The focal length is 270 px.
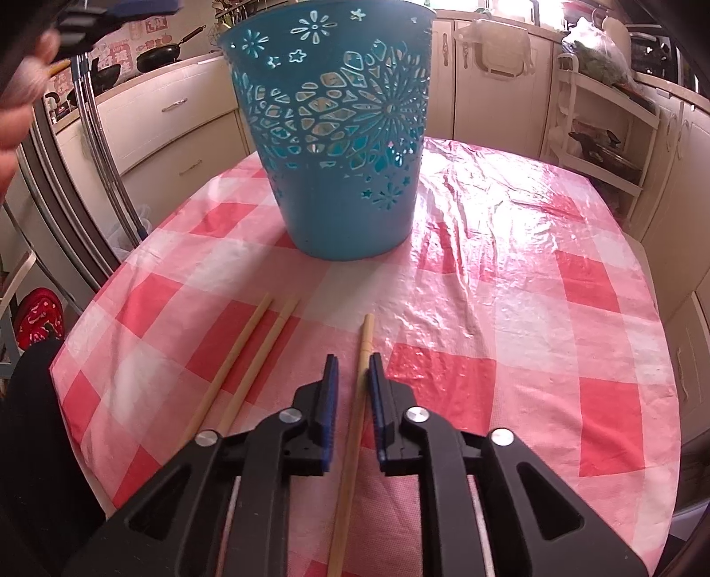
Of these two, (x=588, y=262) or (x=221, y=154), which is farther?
(x=221, y=154)

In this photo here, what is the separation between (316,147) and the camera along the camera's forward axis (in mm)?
119

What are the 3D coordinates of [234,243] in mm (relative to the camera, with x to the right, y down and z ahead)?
(-101, -45, 211)

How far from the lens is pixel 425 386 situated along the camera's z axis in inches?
4.75

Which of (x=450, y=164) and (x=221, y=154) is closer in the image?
(x=450, y=164)

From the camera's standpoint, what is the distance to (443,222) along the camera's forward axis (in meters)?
0.204

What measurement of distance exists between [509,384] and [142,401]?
8.09 inches

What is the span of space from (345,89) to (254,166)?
0.910ft

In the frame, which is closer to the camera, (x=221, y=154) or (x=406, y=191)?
(x=406, y=191)

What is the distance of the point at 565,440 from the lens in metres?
0.087

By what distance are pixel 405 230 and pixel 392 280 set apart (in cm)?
4.2

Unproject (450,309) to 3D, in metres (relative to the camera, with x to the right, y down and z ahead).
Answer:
(0.054, 0.007, 0.149)

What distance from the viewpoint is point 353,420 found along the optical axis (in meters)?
0.112

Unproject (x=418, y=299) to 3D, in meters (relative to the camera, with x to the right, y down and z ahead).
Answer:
(0.037, 0.002, 0.156)

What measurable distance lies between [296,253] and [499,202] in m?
0.191

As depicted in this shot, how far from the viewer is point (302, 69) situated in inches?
3.33

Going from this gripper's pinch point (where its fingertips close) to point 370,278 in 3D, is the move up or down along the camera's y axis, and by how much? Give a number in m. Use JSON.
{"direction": "up", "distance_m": 0.048}

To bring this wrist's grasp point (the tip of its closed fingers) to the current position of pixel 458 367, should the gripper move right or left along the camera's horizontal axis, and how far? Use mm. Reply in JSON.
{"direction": "right", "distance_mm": 50}

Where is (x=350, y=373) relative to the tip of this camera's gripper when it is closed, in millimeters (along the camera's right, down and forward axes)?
(-3, 1, 0)

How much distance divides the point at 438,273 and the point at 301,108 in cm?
12.5

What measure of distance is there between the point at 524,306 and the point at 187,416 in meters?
0.202

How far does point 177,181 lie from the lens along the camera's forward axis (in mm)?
985

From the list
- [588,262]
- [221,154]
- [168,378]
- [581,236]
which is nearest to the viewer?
[168,378]

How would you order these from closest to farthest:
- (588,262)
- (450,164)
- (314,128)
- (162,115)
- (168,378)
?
1. (314,128)
2. (168,378)
3. (588,262)
4. (450,164)
5. (162,115)

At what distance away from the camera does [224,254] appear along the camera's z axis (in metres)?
0.203

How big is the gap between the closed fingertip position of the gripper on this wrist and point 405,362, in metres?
0.024

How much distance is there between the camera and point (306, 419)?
0.238 ft
